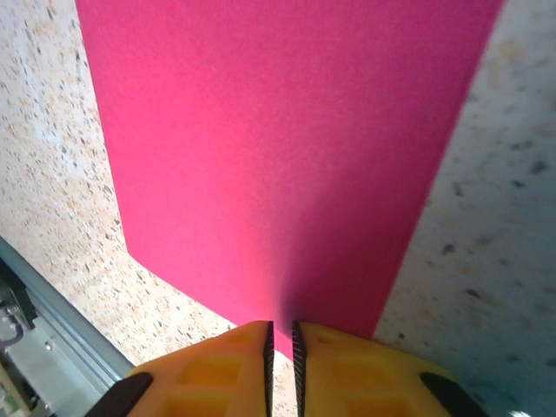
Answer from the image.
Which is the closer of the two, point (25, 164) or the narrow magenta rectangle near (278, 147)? the narrow magenta rectangle near (278, 147)
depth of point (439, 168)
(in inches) approximately 2.1 inches
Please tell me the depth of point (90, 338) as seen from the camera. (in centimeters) approximately 25.3 centimeters
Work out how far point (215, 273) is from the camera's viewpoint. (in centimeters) approximately 10.7 centimeters
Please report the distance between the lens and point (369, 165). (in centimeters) approximately 6.1 centimeters
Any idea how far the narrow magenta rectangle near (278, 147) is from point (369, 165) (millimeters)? approximately 20 millimeters
